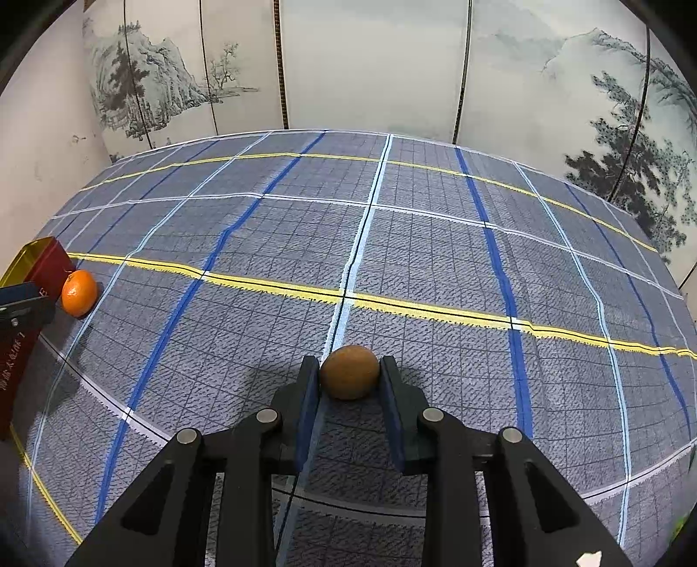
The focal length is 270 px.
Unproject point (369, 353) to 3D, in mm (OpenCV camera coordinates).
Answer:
(10, 24, 111)

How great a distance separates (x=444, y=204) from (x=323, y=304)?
15.6 cm

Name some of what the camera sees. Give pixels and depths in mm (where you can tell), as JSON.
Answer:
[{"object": "small round brown fruit", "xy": [350, 377], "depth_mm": 105}, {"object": "tin", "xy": [48, 262]}]

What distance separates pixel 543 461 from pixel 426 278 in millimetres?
131

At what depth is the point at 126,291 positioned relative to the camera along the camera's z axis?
163mm

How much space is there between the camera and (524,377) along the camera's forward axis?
4.68 inches

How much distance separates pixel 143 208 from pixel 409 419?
35.2cm

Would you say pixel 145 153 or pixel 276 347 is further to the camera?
pixel 145 153

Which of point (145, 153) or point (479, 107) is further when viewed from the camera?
point (479, 107)

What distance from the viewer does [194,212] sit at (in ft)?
0.75

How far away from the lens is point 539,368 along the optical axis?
121 millimetres

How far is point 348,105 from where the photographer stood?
60.1 centimetres

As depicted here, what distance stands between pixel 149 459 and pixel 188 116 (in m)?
1.32

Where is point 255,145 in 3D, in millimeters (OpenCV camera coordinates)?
(-138, -232, 349)

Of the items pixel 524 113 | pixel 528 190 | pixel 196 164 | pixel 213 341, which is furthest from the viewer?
pixel 524 113

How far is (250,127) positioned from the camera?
77.1 centimetres

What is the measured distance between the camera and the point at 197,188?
26.4 centimetres

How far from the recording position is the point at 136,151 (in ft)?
3.31
